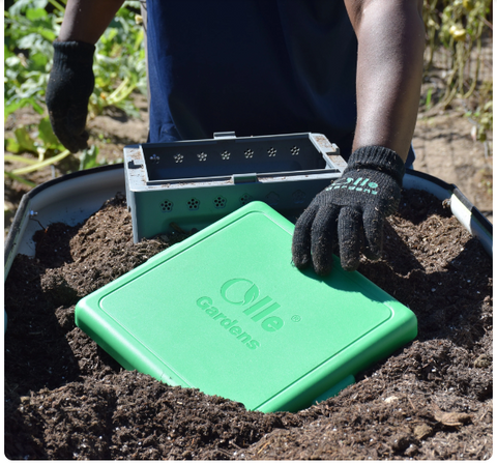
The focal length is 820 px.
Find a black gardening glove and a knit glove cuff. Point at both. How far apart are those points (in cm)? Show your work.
Black gardening glove: at (350, 212), depth ≈ 117.3 cm
Knit glove cuff: at (377, 162), depth ≈ 120.9 cm
Offset across the image ≈ 8.7 cm
Depth offset = 120.9 − 117.3 = 3.6 cm
Straight-line distance = √(offset across the image² + depth offset²) = √(8.7² + 3.6²) = 9.4 cm
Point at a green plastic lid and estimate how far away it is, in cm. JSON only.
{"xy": [246, 317], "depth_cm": 115.8}
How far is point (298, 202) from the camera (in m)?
1.334
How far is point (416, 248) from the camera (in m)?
1.397
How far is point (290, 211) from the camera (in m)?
1.354
